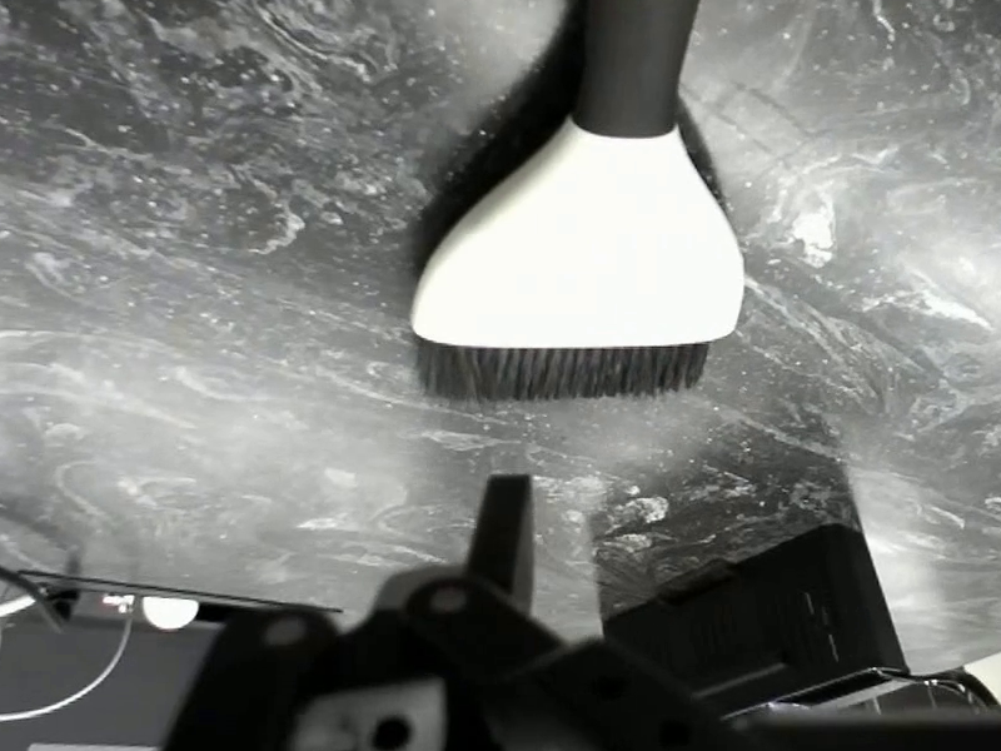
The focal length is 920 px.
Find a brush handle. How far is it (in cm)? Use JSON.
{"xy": [632, 70], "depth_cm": 29.7}
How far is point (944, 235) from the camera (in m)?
0.43
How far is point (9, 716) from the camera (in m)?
0.67
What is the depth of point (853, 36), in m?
0.33
